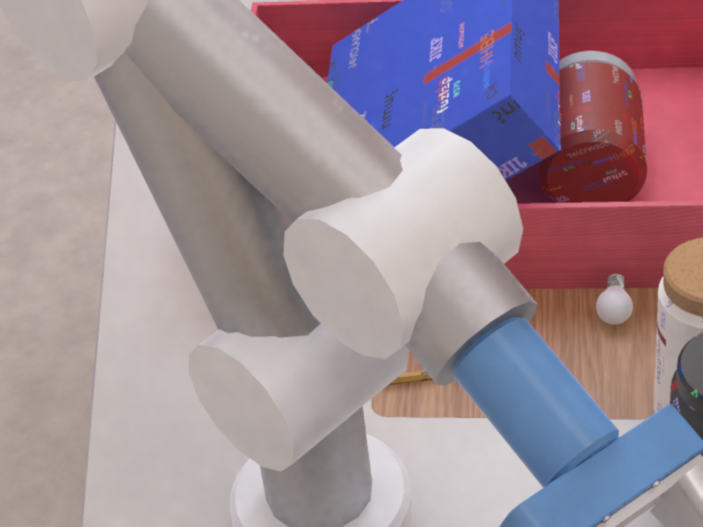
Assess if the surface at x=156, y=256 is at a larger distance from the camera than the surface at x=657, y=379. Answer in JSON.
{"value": true}
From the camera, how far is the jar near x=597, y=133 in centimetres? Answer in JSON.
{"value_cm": 119.7}
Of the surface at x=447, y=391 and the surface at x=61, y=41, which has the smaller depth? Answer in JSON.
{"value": "surface at x=61, y=41"}
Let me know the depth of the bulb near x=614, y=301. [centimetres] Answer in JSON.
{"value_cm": 115.0}
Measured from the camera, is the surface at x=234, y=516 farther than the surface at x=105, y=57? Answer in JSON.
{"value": true}
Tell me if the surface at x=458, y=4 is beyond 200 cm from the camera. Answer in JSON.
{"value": false}
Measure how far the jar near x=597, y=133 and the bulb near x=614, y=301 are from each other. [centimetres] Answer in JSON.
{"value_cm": 12.7}
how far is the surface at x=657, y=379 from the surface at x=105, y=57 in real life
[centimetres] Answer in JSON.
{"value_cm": 42.2}
